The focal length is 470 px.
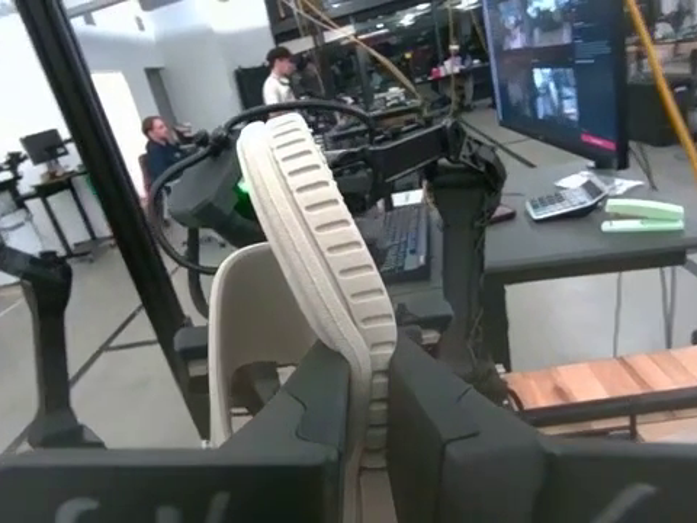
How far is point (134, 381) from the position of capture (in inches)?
107.28

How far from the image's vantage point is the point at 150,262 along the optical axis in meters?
0.552

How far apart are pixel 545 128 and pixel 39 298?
3.174ft

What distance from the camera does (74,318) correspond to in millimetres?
3832

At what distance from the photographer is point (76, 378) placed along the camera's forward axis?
2.892 m

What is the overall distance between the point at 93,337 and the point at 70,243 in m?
2.156

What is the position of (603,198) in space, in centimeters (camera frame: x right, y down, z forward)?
(51.5, -12.8, 98.3)

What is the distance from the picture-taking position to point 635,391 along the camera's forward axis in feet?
2.354

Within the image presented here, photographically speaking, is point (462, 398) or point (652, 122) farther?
point (652, 122)

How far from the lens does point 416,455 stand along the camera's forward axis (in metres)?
0.073

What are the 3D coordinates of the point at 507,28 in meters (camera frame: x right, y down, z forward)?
(0.350, -0.516, 1.059)

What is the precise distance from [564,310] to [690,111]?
10.641 feet

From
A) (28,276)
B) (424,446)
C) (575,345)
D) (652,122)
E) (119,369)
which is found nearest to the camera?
(424,446)

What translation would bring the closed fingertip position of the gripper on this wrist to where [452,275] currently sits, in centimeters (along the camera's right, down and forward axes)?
(12.6, -0.1, 49.3)

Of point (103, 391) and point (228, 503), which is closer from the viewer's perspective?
point (228, 503)

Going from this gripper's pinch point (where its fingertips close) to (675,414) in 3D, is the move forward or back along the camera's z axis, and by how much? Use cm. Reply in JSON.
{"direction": "forward", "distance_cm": 55.5}

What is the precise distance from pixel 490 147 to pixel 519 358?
6.106 ft

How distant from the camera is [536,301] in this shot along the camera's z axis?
260.4 cm

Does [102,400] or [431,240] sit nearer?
[431,240]

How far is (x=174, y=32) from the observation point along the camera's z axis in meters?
5.149

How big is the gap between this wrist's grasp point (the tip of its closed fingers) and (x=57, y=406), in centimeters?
74.0

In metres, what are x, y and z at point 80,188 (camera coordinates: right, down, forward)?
(-2.960, -0.808, 4.972)

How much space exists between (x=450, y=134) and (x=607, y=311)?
7.293ft

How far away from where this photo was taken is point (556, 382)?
768mm

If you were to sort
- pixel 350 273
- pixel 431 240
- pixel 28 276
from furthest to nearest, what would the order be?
pixel 431 240 > pixel 28 276 > pixel 350 273

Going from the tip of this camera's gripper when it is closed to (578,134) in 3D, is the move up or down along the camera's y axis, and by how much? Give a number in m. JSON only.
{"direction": "up", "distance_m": 0.245}

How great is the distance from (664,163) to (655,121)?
1.981ft
